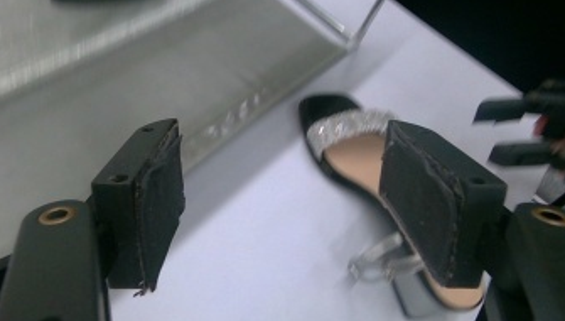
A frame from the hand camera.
Question: Find the real distance, not the image one, between the point at 368,252 and the point at 326,183.
Answer: 3.1 inches

Question: Report the depth value at the point at 368,252.
Answer: 13.0 inches

Question: Could you check which is nearer to the camera, the point at 196,195 or the point at 152,222?
Answer: the point at 152,222

Question: Depth reading at the point at 498,16?
Answer: 24.9 inches

Question: Distance of the point at 552,254 from the lens?
Answer: 2.5 inches

